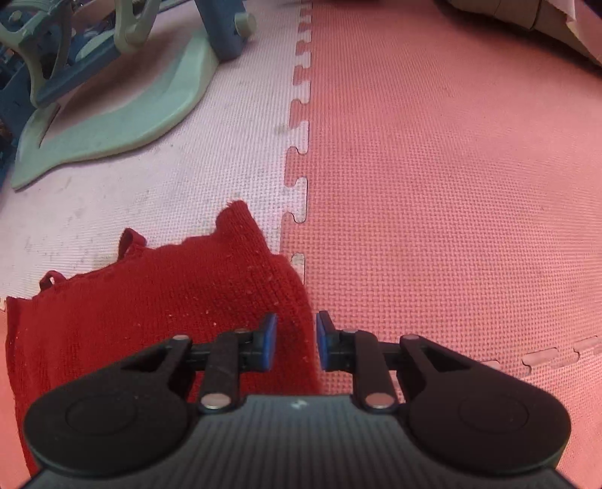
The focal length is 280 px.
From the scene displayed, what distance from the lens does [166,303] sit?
0.677 ft

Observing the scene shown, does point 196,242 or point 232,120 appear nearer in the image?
point 196,242

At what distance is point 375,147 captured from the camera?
0.262m

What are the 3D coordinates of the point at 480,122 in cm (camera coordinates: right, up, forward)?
(21.6, 15.2, 24.9)

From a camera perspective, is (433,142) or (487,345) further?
(433,142)

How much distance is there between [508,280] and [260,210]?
0.797ft

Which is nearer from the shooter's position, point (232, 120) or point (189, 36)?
point (232, 120)

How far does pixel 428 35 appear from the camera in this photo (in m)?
0.315

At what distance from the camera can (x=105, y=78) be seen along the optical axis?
47.4 centimetres

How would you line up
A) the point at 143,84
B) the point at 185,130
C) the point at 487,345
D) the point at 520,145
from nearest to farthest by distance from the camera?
the point at 487,345 → the point at 520,145 → the point at 185,130 → the point at 143,84

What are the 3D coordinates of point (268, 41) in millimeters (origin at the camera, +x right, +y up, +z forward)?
(-48, 348, 362)

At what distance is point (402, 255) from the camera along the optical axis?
8.79 inches

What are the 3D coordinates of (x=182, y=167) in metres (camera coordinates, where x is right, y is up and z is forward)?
(-0.137, 0.100, 0.301)

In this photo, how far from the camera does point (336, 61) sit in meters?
0.316

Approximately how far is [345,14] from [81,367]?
647mm

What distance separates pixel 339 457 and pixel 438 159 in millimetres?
278

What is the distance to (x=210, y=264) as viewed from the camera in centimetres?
20.4

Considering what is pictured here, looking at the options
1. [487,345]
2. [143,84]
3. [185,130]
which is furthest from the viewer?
[143,84]

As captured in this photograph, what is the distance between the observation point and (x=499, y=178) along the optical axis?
22.5cm

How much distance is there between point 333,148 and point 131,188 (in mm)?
258

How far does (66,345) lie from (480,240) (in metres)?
0.431

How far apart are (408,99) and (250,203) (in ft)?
0.730

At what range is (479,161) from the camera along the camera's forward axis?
0.235 meters
